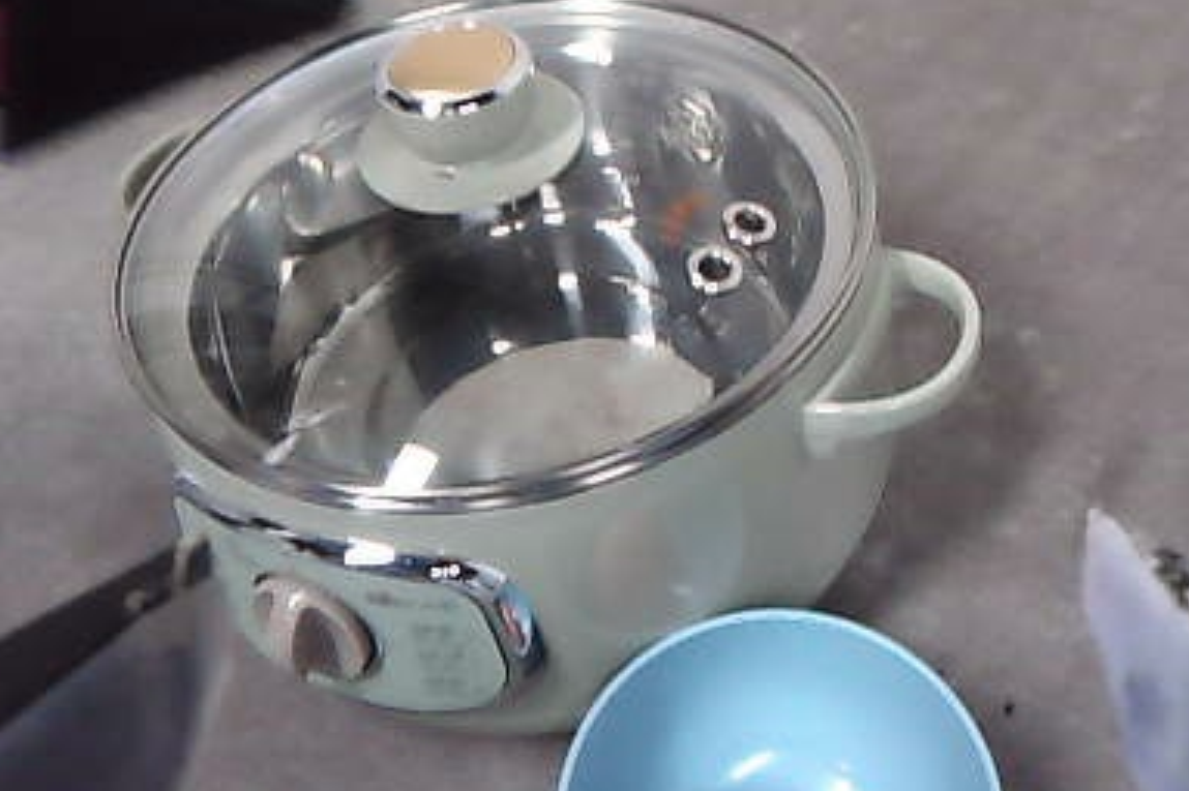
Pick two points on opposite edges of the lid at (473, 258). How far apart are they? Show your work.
Real size ≈ 23.2 cm
Opposite edges: (132, 362), (860, 141)
Size in pixels = sqrt((860 - 132)^2 + (362 - 141)^2) = 761 px
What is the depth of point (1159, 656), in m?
0.12
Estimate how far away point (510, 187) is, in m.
0.41
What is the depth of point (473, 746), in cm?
46.3
